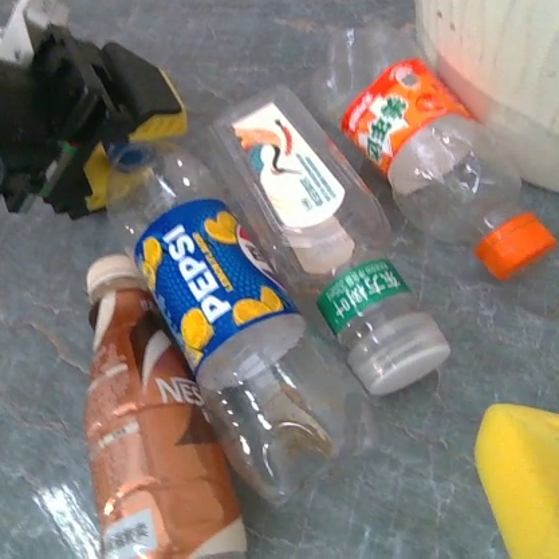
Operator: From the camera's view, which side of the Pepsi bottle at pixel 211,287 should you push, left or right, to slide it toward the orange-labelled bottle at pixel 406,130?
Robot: Left.
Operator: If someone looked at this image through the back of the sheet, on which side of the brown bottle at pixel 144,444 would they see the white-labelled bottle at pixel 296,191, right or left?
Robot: Left.
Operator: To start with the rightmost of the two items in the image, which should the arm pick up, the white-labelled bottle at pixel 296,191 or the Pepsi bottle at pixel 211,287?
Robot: The white-labelled bottle.
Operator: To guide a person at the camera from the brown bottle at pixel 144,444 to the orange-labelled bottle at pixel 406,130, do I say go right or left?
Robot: Right.
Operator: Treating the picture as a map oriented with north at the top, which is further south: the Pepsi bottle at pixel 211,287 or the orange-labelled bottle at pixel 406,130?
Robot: The Pepsi bottle.
